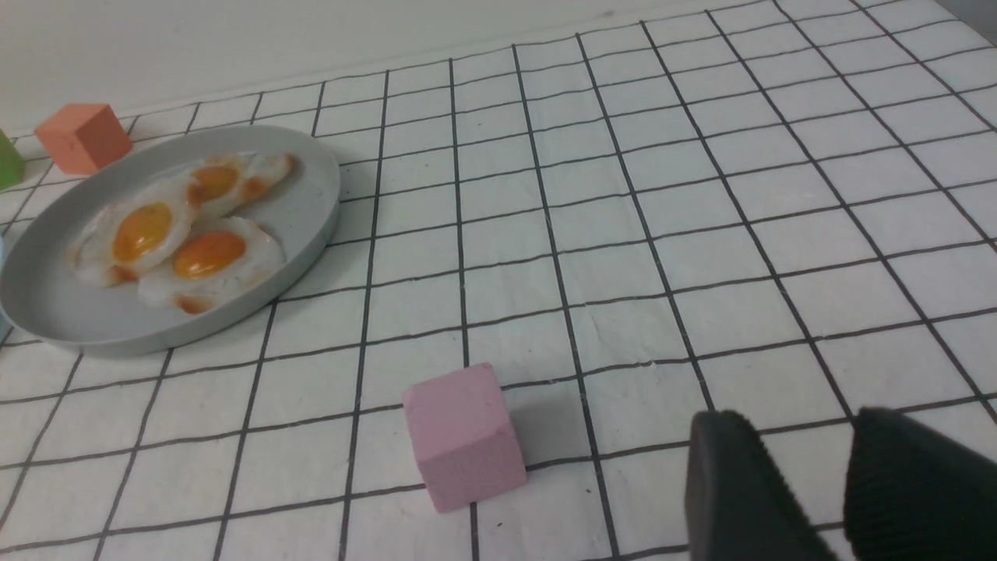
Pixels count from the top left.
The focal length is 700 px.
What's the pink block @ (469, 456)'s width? 34 mm
